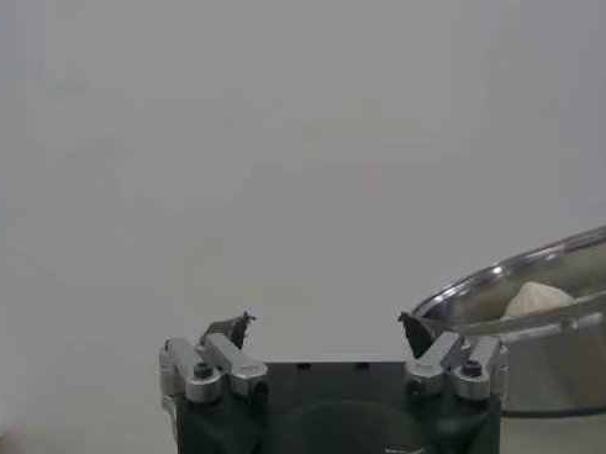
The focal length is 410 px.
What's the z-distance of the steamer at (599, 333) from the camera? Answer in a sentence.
From where the picture was taken, the steamer at (599, 333) is about 25.7 centimeters away.
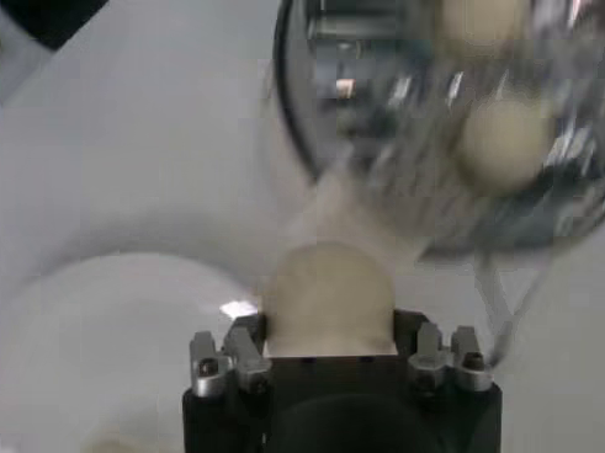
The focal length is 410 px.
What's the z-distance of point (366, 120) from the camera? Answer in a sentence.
From where the picture was taken, point (366, 120) is about 32.2 centimeters away.
